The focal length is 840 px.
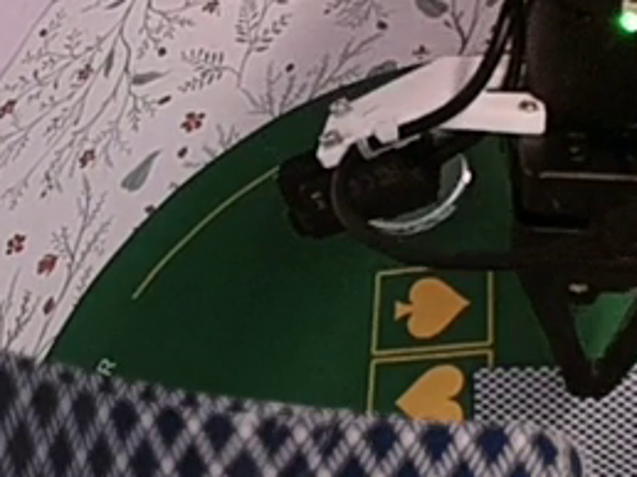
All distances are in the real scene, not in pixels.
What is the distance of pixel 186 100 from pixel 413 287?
8.67 inches

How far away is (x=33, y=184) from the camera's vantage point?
553 millimetres

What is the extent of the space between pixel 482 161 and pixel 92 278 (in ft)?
0.76

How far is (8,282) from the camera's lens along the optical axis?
51.0 centimetres

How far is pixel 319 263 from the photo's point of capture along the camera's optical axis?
416 mm

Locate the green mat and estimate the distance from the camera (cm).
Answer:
[240, 292], 42.8 cm

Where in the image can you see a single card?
[578,433]

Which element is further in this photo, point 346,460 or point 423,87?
point 423,87

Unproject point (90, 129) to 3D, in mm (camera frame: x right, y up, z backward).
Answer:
(-154, 76, -556)

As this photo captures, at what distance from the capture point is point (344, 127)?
267 mm

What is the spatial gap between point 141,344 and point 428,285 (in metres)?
0.16

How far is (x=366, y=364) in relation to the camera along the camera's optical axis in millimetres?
377

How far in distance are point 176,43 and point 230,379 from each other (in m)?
0.27

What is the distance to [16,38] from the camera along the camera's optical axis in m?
0.66

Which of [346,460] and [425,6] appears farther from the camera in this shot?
[425,6]

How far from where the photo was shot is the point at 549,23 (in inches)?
9.13

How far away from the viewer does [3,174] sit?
0.57 meters

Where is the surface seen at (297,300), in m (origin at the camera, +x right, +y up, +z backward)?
(-0.010, -0.030, -0.411)

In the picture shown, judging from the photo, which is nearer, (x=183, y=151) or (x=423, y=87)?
(x=423, y=87)
